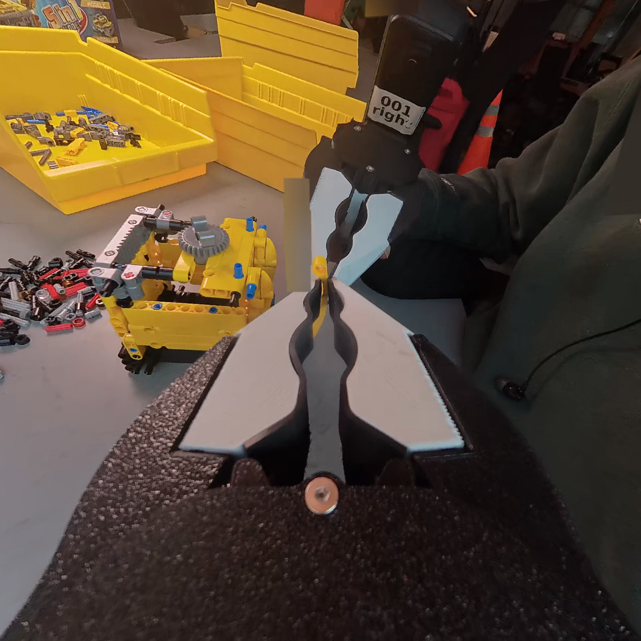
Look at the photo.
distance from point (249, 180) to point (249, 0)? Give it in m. Estimated: 4.366 m.
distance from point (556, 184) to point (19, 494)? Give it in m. Estimated: 0.492 m.
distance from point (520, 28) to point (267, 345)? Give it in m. Estimated: 1.490 m.
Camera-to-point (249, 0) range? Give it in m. Around 3.149 m.
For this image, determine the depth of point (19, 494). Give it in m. Its depth is about 0.171 m.
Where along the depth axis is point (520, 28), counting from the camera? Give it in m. Roughly 0.936 m from the viewpoint.
